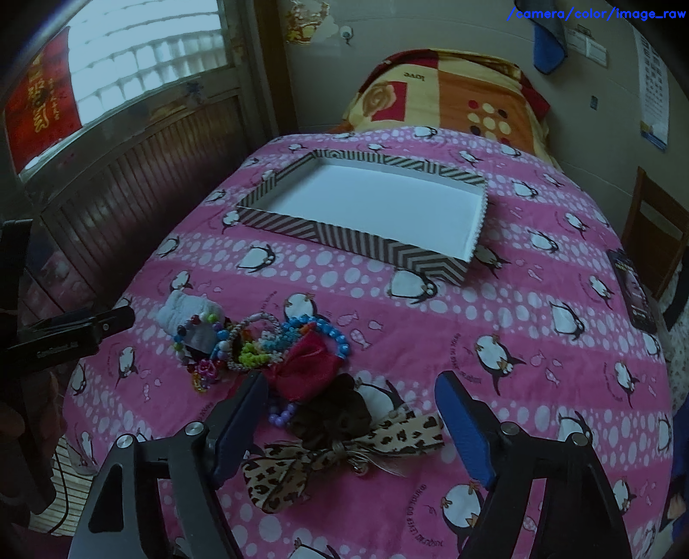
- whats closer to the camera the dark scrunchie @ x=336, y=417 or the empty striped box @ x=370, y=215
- The dark scrunchie.
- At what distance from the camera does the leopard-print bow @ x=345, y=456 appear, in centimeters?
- Approximately 16.6 centimeters.
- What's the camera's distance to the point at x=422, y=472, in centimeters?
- Approximately 16.2 centimeters.
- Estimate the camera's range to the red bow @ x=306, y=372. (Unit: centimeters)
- Approximately 17.9 centimeters.
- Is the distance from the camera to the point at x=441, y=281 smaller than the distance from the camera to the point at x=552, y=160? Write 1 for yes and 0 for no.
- 1
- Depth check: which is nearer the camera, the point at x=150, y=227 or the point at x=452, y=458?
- The point at x=452, y=458.
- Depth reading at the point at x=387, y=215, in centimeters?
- Approximately 35.0 centimeters.
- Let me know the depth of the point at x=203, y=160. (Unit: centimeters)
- Approximately 54.6 centimeters.
